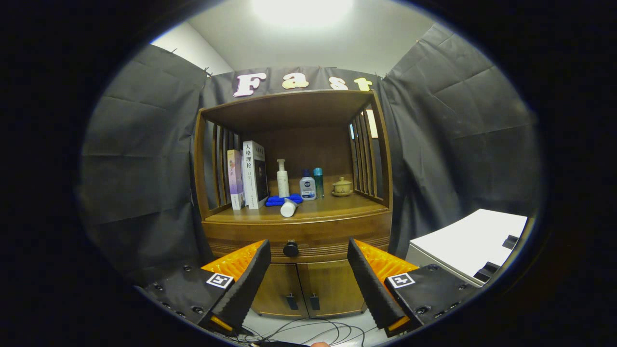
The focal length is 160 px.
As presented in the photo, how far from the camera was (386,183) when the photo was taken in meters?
0.379

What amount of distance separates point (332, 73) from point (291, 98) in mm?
1546

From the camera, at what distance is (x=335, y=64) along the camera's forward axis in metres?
1.475

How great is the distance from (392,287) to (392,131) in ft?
4.768

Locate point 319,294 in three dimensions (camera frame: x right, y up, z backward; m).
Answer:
(0.024, -0.423, -0.375)

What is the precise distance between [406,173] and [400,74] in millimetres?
1191

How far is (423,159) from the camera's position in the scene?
2.975ft

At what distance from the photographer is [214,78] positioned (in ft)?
3.540

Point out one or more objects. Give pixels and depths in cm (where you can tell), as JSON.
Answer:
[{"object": "teal bottle", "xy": [318, 181], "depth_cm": 63.4}, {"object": "white box", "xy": [469, 243]}, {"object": "wooden bench", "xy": [338, 207], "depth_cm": 46.5}, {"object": "white pump bottle", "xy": [282, 179], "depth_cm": 61.9}, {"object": "white tube", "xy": [288, 207], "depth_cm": 39.8}, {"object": "dark round knob", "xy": [290, 248], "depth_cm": 33.9}]

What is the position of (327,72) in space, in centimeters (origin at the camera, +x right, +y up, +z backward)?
(17.6, 142.9, -140.7)

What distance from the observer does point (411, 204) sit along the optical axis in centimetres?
97.1

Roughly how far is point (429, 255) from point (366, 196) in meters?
0.342

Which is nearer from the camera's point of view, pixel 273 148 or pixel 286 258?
pixel 286 258

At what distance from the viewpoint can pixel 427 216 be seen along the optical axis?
0.819 metres

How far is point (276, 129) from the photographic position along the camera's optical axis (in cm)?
69.5

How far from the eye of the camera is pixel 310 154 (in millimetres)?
729

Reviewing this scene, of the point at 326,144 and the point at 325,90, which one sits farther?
the point at 326,144

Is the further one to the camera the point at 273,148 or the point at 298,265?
the point at 273,148
